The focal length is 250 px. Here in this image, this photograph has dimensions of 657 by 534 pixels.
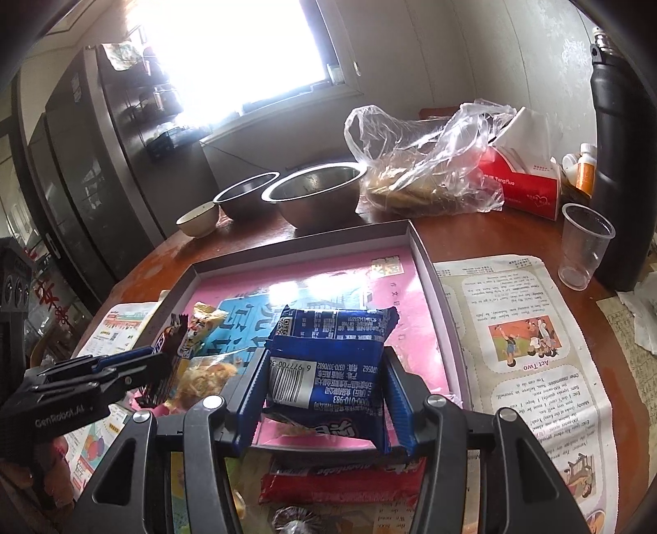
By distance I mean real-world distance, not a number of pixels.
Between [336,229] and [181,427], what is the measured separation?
1.138 ft

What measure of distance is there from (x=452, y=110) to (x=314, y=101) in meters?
0.661

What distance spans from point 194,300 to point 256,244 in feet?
0.504

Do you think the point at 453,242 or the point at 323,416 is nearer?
the point at 323,416

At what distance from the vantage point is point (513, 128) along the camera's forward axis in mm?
238

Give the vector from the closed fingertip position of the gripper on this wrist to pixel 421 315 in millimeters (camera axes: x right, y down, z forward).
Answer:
(78, -14, 67)

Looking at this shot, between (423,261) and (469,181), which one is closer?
(423,261)

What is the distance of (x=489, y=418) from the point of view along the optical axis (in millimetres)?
67

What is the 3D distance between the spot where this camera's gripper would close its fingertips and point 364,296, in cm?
11.3

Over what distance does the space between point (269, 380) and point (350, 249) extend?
20.8 centimetres

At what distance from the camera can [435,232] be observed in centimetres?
30.3

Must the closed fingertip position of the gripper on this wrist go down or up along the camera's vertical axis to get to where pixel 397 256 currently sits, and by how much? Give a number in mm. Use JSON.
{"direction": "up", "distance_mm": 70}

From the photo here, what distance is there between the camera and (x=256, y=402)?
8.9 centimetres

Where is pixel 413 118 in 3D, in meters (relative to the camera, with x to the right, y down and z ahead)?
(0.445, -0.853, 1.014)

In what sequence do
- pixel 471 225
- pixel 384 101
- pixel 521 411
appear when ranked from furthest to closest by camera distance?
pixel 384 101 → pixel 471 225 → pixel 521 411

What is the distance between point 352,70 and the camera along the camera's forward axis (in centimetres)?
88.0

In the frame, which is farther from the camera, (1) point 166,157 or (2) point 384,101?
(2) point 384,101

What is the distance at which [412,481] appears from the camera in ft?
0.316

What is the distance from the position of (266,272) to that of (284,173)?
1.132 m

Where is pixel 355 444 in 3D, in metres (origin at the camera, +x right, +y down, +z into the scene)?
(0.018, 0.095, 0.131)

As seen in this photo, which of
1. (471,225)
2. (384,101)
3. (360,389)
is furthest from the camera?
(384,101)

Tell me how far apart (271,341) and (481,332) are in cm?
16.4

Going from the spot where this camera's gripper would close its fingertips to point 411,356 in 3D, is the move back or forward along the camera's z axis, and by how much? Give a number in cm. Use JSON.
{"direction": "forward", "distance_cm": 4.0}

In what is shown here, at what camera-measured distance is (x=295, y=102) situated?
1.015 m

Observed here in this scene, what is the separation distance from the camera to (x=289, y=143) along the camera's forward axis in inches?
45.75

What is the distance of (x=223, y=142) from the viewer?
1.144m

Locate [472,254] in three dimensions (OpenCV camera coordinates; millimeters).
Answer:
(167, -38, 251)
